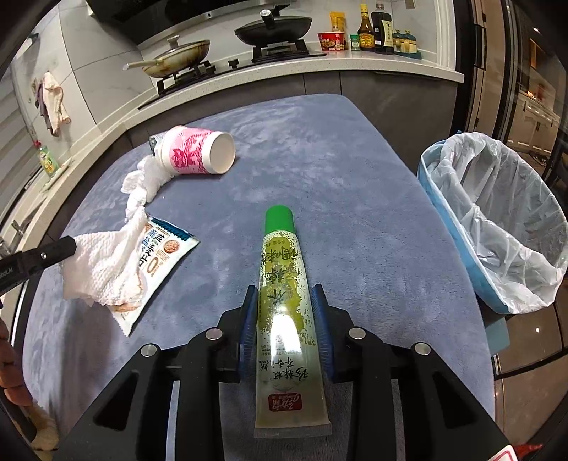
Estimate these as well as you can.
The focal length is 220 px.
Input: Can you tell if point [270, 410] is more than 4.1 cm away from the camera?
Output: yes
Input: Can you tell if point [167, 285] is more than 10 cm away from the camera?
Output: yes
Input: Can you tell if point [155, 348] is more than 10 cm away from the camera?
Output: no
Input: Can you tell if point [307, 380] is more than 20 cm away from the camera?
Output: no
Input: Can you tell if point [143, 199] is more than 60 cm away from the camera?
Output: no
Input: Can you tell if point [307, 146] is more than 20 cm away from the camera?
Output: yes
